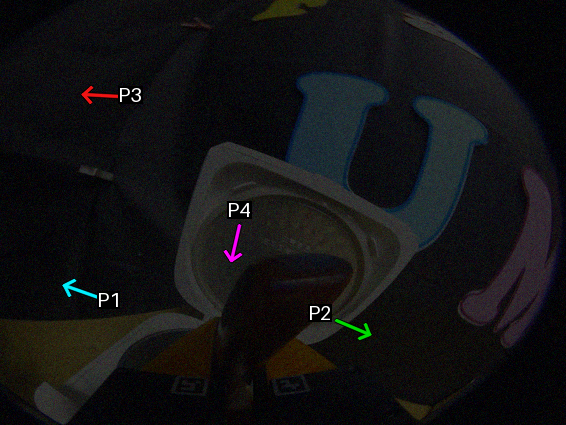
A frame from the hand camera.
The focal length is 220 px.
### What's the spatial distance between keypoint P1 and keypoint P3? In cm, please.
Roughly 76.9 cm

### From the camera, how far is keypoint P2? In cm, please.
Roughly 34.0 cm

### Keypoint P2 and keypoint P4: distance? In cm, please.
Roughly 33.4 cm

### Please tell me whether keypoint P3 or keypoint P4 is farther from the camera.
Keypoint P3

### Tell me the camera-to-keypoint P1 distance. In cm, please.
Roughly 42.4 cm

